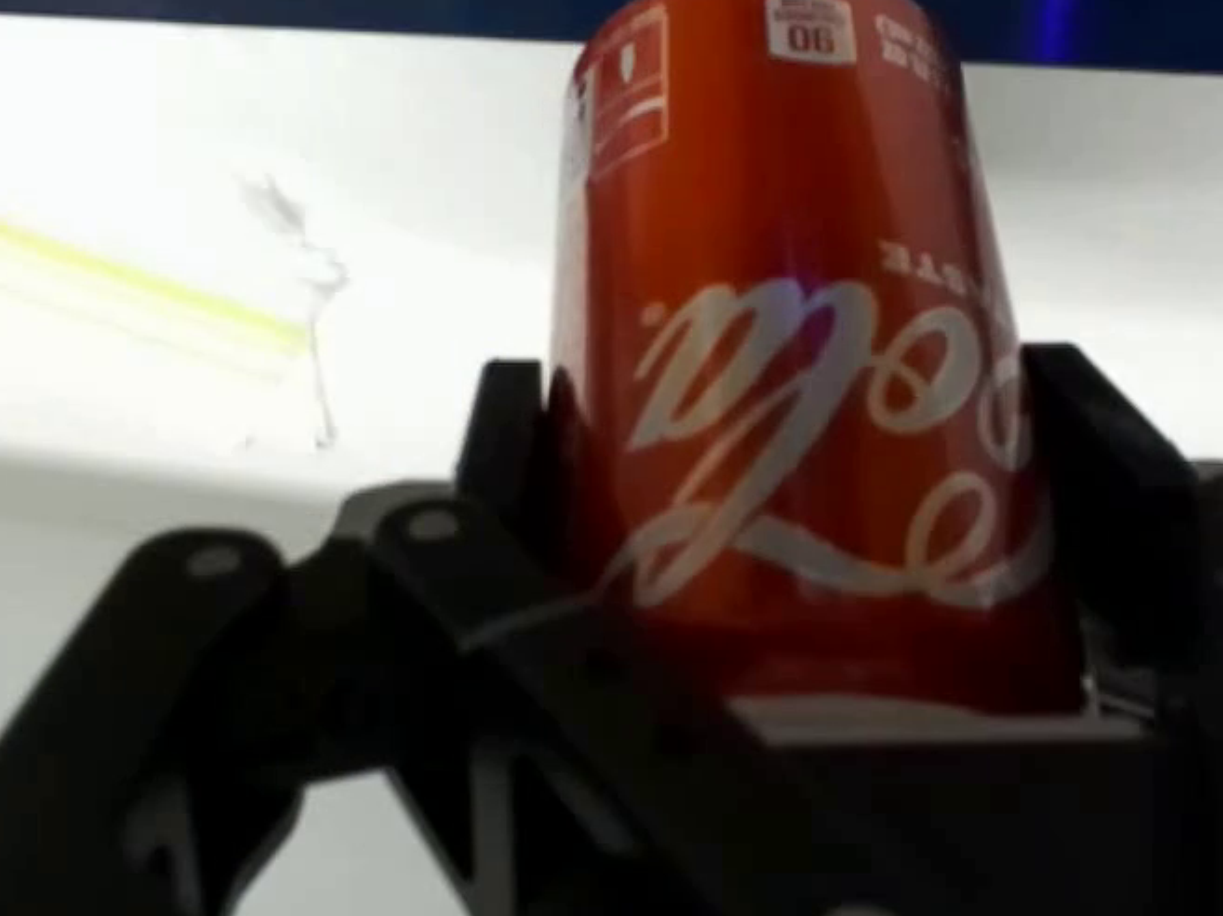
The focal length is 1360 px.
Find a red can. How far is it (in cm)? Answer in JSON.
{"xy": [782, 401], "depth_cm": 13.4}
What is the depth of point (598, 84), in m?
0.175
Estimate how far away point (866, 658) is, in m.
0.121
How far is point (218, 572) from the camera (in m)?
0.115
